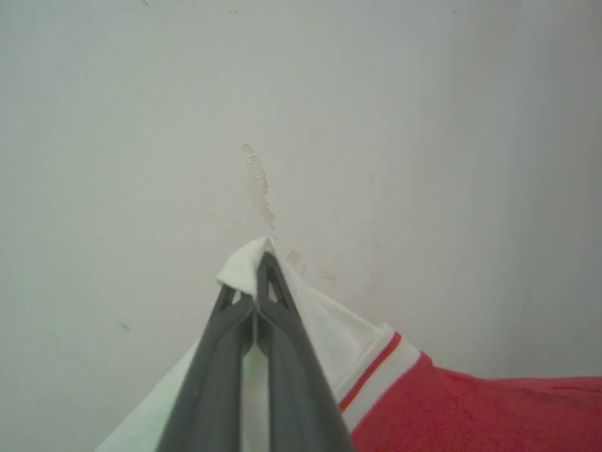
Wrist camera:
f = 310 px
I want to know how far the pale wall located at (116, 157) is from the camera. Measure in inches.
9.3
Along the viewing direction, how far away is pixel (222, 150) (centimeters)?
26.8
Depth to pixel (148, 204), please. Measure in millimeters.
247
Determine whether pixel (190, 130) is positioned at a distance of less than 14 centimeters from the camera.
No
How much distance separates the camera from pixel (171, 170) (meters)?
0.253
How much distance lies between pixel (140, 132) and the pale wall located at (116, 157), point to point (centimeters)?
2.9
